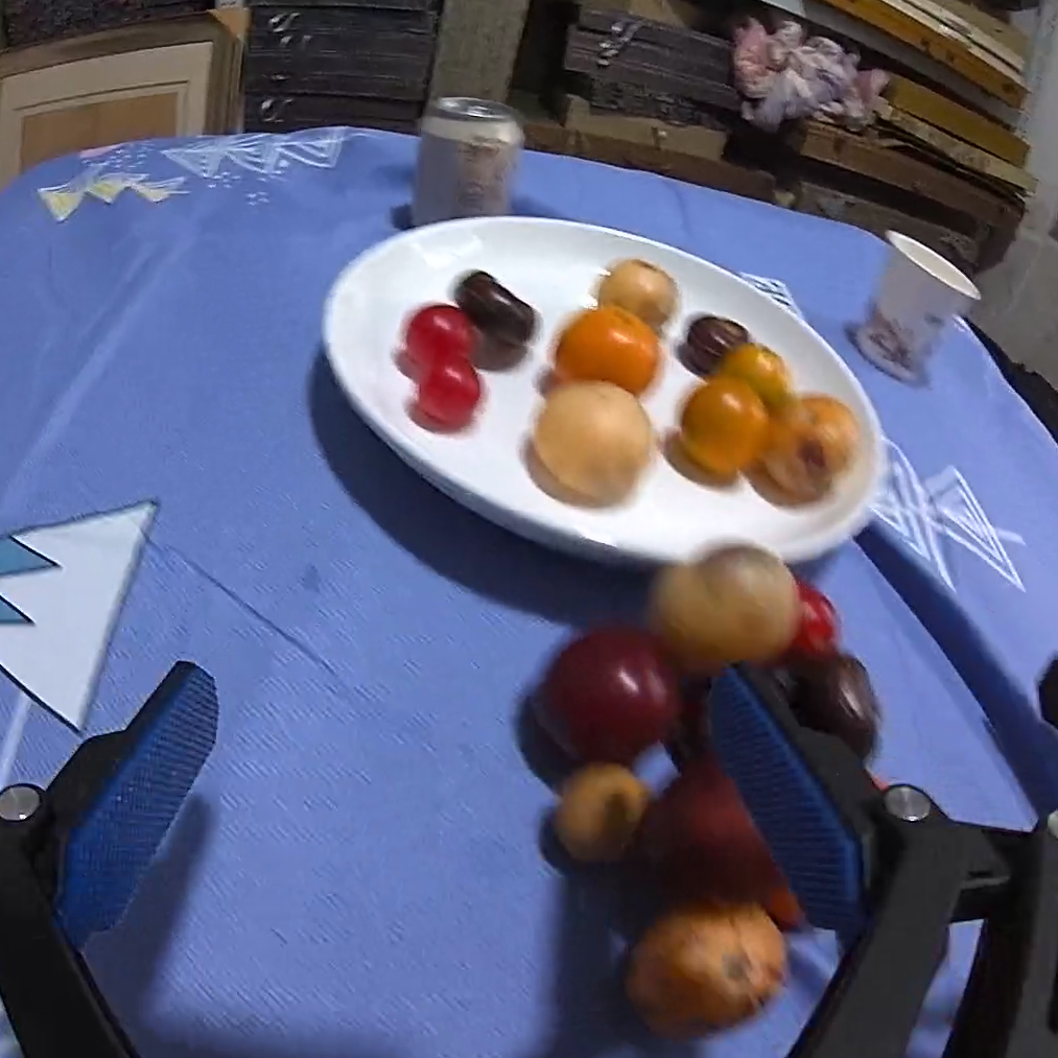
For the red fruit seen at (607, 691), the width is 4 centimeters.
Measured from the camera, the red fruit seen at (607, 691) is 15 centimeters away.
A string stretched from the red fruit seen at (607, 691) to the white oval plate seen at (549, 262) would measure 27 centimeters.
